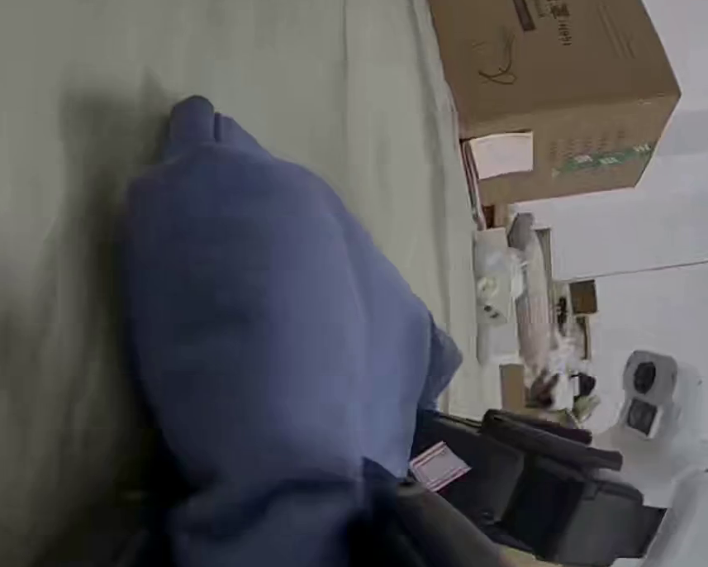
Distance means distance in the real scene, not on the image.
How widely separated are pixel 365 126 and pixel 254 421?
228mm

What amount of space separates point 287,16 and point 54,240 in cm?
15.9

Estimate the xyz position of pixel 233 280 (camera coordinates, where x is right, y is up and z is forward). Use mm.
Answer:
(-23, 1, 88)

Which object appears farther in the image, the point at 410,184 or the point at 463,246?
the point at 463,246

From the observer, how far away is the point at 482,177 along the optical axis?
1144mm

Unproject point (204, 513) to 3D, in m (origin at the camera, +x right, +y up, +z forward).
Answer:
(-0.026, -0.043, 0.078)

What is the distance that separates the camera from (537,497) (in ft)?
0.536

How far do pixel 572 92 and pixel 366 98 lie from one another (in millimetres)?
757

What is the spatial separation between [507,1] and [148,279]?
1.116 m

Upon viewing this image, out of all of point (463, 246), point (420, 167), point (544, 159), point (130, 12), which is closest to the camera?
point (130, 12)

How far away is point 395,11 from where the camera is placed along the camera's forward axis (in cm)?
44.3

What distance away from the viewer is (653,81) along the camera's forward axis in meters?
0.785

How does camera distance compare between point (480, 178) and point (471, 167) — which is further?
point (480, 178)

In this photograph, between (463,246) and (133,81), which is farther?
(463,246)

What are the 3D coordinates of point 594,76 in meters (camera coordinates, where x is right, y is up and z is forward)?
(0.503, 0.407, 0.830)

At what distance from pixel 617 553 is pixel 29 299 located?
0.707 ft

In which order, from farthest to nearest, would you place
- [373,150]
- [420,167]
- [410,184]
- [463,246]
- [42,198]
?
[463,246]
[420,167]
[410,184]
[373,150]
[42,198]

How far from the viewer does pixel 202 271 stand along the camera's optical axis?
0.088 meters

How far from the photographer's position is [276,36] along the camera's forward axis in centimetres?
17.2

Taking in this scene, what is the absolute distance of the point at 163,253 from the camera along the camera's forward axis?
8.7 cm

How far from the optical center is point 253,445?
84mm

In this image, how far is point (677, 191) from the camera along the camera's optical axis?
2143 mm
